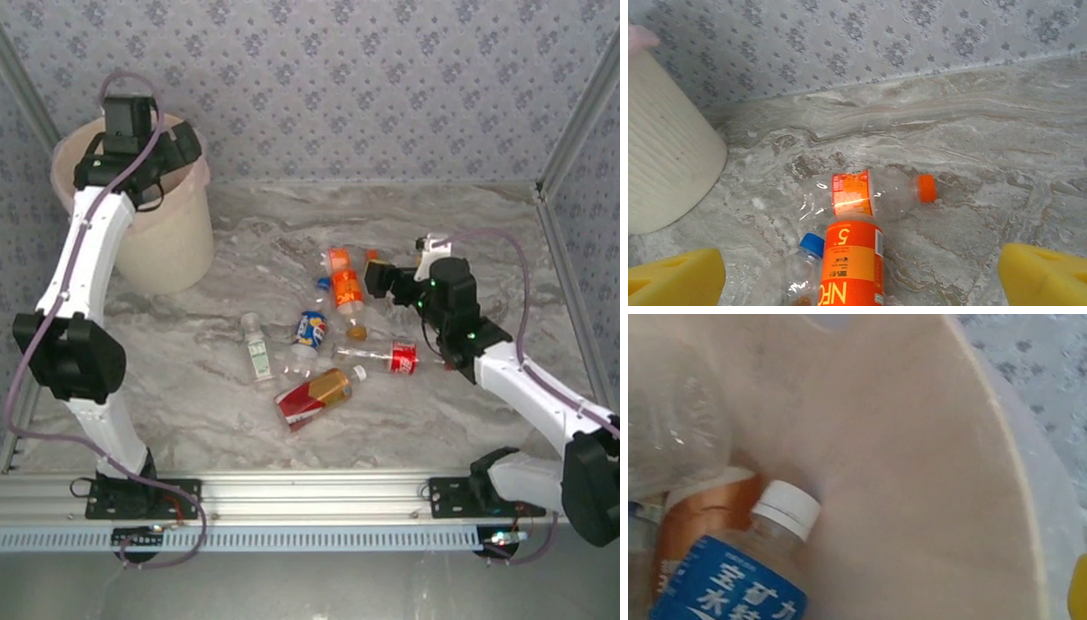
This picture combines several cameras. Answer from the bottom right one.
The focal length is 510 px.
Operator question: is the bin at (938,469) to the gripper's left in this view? No
